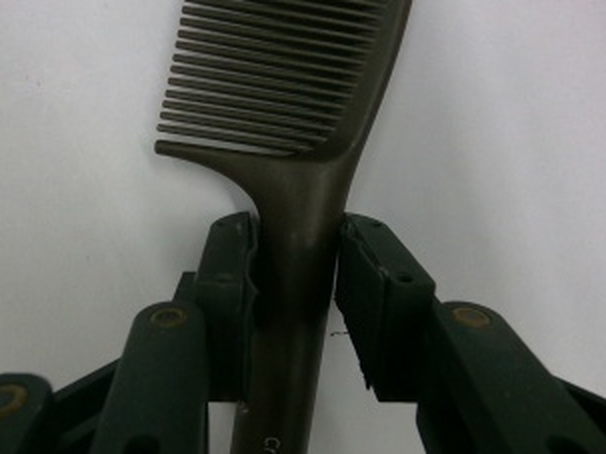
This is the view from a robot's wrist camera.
- What is the distance between the camera and the spot at (x=181, y=167)?
- The depth is 4.1 in.
- At what distance from the camera does the spot at (x=603, y=103) appear?
- Looks like 5.0 in.
- Check whether the spot at (x=333, y=93) lies at a greater depth than the spot at (x=219, y=249). Return a boolean.
- True
- Looking at this photo, what's the depth of the spot at (x=193, y=165)?
- It's 4.1 in away.
- Say how far the spot at (x=193, y=165) is from the spot at (x=333, y=93).
- Straight line: 1.5 in.
